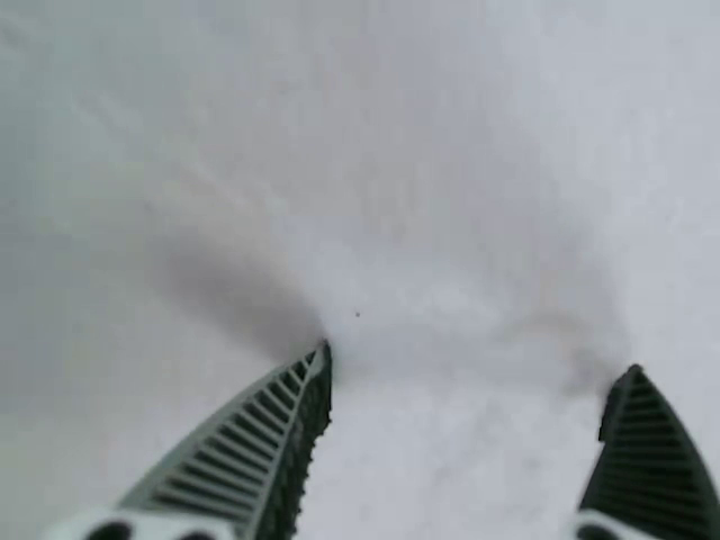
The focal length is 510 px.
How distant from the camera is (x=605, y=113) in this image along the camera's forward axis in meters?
0.10

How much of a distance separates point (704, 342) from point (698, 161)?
1.70 inches

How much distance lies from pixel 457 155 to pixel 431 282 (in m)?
0.03

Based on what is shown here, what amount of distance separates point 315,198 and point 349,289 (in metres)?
0.02

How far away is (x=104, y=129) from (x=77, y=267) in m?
0.03

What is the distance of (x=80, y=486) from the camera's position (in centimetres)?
13.4

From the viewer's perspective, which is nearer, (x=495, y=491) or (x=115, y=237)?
(x=115, y=237)

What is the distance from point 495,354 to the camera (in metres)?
0.12

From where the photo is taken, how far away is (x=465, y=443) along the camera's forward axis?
130 millimetres

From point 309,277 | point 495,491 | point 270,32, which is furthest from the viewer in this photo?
point 495,491

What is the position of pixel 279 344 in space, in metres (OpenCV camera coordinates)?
(-0.018, 0.017, 0.116)

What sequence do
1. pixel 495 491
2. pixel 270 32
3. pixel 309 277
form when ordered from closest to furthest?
pixel 270 32, pixel 309 277, pixel 495 491

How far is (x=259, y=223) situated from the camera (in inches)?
4.12

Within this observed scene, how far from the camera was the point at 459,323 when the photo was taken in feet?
0.38

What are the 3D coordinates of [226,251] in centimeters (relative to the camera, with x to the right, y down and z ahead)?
(-2.8, -0.4, 10.8)

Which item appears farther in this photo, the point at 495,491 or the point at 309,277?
the point at 495,491

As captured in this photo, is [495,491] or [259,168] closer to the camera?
[259,168]

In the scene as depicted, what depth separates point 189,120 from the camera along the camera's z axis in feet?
0.32

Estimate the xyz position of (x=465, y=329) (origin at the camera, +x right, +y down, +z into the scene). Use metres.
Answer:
(0.024, 0.014, 0.115)

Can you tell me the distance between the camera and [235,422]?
94mm

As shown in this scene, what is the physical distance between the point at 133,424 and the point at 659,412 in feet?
0.39

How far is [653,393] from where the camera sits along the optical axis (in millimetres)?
105
